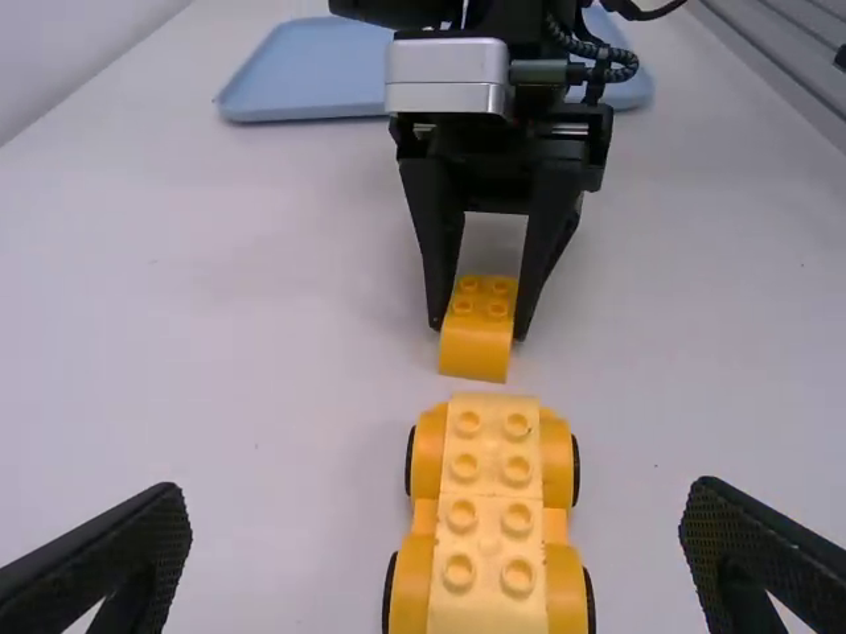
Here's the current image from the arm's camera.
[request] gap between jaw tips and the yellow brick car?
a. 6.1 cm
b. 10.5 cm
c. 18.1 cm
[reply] a. 6.1 cm
